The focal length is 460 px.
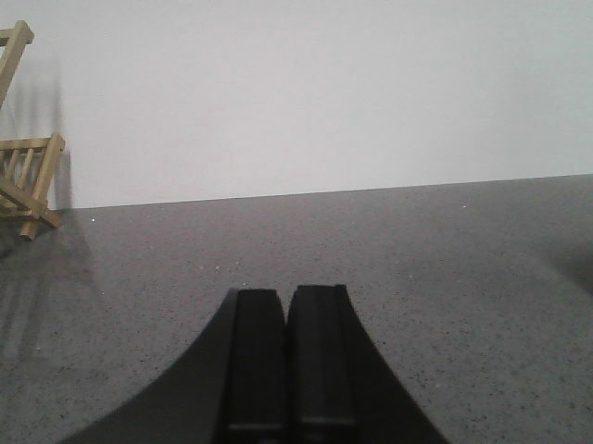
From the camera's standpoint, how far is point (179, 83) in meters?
0.690

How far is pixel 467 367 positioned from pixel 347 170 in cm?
44.8

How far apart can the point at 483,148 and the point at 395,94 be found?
0.164m

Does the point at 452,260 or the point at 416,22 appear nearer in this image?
the point at 452,260

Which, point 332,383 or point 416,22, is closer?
point 332,383

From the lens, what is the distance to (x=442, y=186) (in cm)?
72.0

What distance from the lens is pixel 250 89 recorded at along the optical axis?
69.2 centimetres

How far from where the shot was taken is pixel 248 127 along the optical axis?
70.9cm

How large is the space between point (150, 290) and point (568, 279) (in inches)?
15.27

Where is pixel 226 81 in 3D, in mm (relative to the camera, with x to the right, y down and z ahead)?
(-88, -184, 689)

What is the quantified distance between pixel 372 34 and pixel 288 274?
1.309ft

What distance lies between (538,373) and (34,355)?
36.6 centimetres

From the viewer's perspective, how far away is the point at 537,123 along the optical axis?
70.5 cm

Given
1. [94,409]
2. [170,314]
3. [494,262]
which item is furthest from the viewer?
[494,262]

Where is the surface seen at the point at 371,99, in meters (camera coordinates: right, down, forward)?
(0.130, -0.159, 0.696)

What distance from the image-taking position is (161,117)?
2.313 feet

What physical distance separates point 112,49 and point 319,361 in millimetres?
695

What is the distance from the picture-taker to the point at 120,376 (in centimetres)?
33.1

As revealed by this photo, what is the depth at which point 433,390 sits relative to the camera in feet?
0.966

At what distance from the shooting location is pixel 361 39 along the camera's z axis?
2.202 feet

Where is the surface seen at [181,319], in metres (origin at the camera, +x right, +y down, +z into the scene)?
(-0.089, 0.100, 0.395)

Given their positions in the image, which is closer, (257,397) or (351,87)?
(257,397)

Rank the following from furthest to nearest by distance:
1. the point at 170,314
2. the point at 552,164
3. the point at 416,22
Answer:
the point at 552,164 → the point at 416,22 → the point at 170,314
